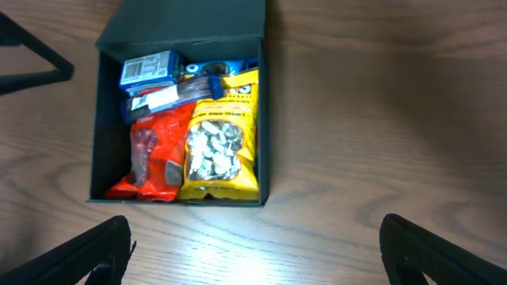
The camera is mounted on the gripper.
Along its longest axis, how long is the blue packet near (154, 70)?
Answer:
approx. 0.080 meters
